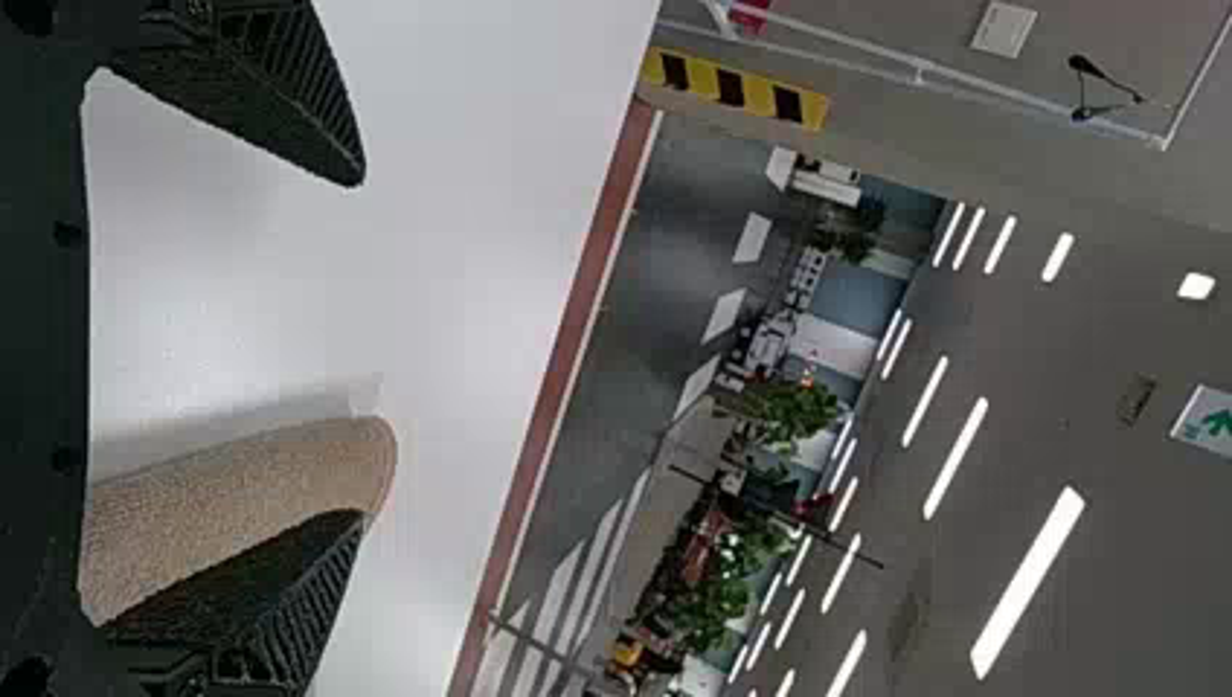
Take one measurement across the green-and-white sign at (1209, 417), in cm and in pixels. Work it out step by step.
True span ≈ 22.0 cm
Endpoints: (1201, 444), (1219, 389)
Apparent span = √((1219 − 1201)² + (444 − 389)²) = 58 px
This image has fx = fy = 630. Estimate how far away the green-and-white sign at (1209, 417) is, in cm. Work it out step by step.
Distance from the camera = focal length × true span ÷ apparent span = 630 × 22.0 ÷ 58 = 239.0 cm
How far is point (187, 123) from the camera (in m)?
0.204
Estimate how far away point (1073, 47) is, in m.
1.632
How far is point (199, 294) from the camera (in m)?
0.230
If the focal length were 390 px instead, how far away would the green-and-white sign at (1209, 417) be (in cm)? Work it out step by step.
Distance from the camera = focal length × true span ÷ apparent span = 390 × 22.0 ÷ 58 = 147.9 cm
